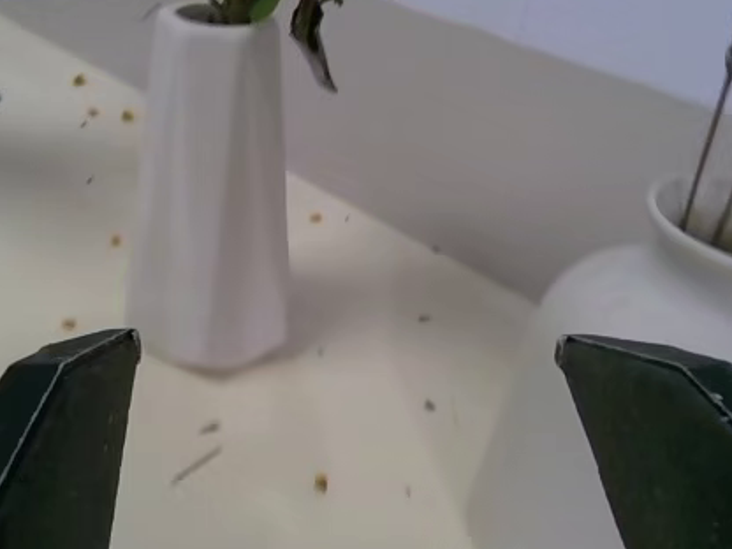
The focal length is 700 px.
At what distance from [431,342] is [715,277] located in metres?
0.182

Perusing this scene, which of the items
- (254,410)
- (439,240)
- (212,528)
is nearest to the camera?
(212,528)

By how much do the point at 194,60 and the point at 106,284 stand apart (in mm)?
149

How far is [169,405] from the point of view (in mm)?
286

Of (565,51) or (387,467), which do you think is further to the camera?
(565,51)

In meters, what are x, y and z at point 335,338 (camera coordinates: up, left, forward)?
(-0.031, 0.015, 0.340)

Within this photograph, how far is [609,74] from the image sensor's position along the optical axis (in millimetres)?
728

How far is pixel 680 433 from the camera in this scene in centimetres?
8.0

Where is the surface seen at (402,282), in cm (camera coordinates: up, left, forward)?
(-0.4, -1.9, 38.7)

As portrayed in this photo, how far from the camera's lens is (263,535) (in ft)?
0.802

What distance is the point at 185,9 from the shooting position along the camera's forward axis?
0.255 meters

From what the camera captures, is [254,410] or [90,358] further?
[254,410]

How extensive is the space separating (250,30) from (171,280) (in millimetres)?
103

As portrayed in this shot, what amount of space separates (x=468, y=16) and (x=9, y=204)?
0.540 metres

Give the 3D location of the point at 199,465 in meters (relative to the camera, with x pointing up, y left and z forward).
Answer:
(-0.074, 0.064, 0.264)

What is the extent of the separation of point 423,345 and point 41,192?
0.811ft

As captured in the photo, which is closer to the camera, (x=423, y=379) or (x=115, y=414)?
(x=115, y=414)

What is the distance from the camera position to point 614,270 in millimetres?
200

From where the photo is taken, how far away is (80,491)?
0.073 m

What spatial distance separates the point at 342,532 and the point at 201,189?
13.7 centimetres

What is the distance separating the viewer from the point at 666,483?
3.24 inches

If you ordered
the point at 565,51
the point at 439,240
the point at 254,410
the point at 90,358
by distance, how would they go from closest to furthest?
the point at 90,358 < the point at 254,410 < the point at 439,240 < the point at 565,51

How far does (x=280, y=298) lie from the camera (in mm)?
303
